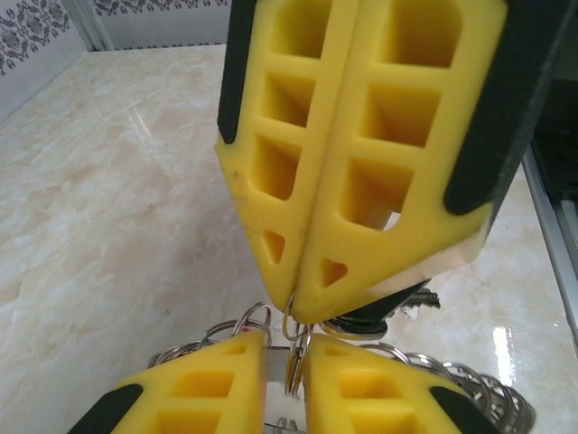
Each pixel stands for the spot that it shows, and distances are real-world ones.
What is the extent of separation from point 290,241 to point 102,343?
27.2cm

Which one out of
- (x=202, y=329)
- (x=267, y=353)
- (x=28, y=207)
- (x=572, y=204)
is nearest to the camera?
(x=267, y=353)

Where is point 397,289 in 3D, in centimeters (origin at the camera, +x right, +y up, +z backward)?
(2.0, -1.2, -6.3)

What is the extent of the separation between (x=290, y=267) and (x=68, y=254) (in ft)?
1.148

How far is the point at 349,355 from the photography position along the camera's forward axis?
7.7cm

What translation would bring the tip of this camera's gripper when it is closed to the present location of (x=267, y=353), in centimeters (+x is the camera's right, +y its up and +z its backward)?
(-0.5, -0.1, 0.1)

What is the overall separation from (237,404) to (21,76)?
76.3cm

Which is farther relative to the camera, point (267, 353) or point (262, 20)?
point (267, 353)

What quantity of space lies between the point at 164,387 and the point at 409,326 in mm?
222

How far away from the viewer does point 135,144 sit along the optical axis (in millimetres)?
454

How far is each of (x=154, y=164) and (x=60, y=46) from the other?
0.465 metres

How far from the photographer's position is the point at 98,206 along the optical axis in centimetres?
38.5

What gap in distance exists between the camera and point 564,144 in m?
0.333

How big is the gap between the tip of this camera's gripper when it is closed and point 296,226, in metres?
0.044

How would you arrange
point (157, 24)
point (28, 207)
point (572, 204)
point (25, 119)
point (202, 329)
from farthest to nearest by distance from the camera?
point (157, 24) → point (25, 119) → point (28, 207) → point (572, 204) → point (202, 329)

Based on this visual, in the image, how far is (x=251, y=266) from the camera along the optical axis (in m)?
0.305

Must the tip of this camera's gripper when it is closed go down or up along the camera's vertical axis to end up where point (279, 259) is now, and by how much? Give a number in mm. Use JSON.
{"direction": "up", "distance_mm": 26}

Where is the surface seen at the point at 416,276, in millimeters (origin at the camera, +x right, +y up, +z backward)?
(22, -9, -59)

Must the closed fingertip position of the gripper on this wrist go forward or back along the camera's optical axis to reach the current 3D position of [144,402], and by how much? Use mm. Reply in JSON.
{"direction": "back", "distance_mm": 35}

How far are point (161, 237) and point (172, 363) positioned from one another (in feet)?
0.936

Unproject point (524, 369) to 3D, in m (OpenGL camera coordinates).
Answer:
(0.153, -0.094, -0.222)

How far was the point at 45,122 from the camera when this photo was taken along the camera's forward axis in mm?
529

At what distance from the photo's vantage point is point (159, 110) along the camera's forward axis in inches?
19.66

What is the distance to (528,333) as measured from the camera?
0.773 feet

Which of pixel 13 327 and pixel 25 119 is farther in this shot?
pixel 25 119

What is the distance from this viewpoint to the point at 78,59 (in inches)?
26.64

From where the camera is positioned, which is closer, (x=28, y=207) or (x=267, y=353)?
(x=267, y=353)
